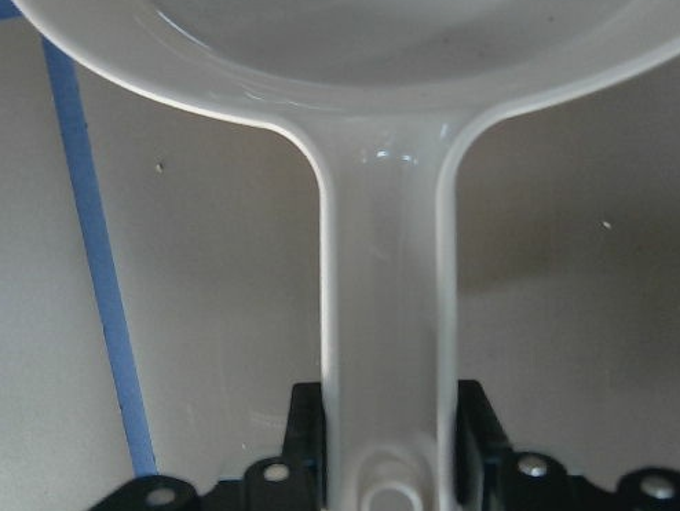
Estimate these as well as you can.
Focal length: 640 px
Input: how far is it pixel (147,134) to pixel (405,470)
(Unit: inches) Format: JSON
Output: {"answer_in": 5.7}
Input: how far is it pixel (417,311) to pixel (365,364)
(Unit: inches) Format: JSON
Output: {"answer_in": 0.7}
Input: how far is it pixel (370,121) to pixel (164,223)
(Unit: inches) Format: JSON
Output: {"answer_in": 4.2}
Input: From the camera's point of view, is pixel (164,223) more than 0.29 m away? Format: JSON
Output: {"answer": false}
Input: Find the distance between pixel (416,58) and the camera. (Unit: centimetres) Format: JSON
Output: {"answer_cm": 19.5}
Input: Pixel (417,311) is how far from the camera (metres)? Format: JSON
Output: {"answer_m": 0.149}
